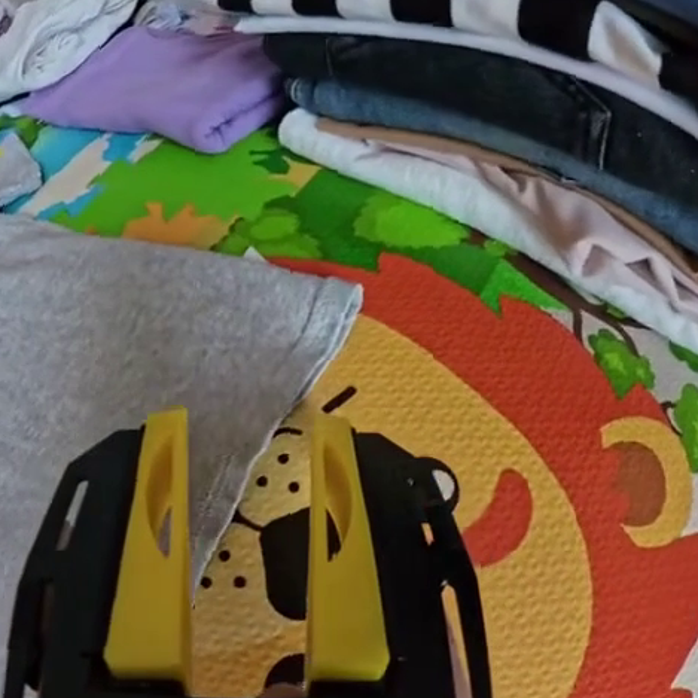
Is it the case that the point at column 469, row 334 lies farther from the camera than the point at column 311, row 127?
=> No.
